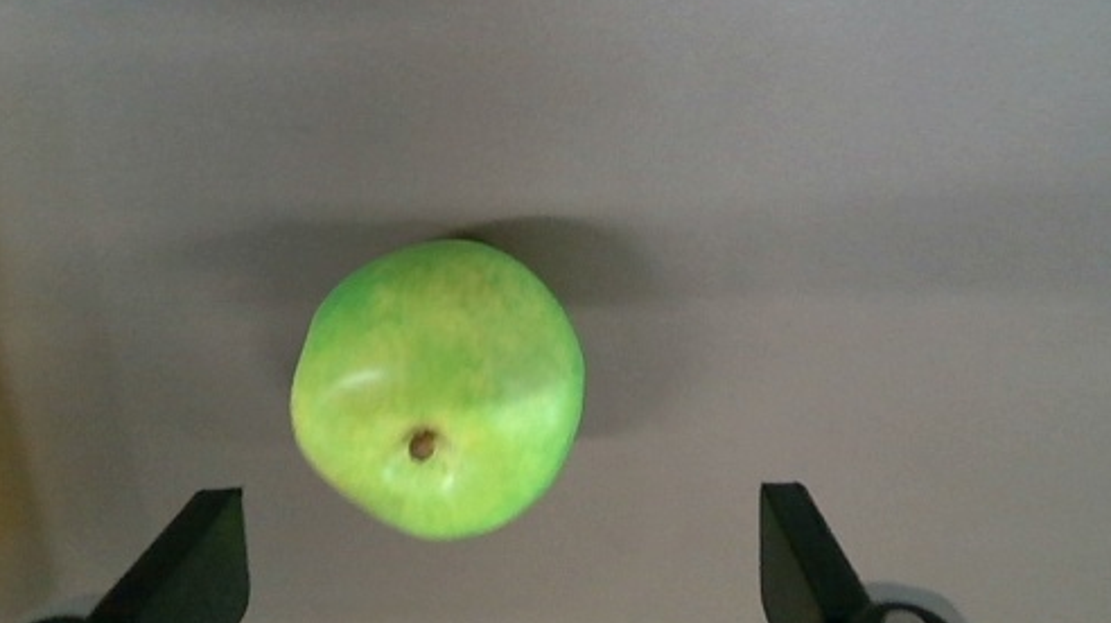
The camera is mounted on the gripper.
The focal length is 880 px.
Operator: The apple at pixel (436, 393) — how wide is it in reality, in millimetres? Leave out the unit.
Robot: 78
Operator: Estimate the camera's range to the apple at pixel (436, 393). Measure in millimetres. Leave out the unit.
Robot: 218
